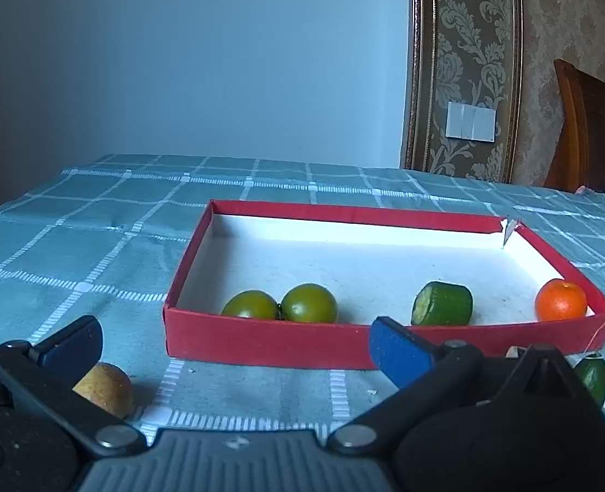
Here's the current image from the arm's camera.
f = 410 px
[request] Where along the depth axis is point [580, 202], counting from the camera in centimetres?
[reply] Estimated at 70.2 cm.
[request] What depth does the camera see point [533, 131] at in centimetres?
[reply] Close to 113.1 cm.
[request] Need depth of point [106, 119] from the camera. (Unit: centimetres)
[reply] About 79.1 cm.
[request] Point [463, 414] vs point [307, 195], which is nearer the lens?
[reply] It's point [463, 414].
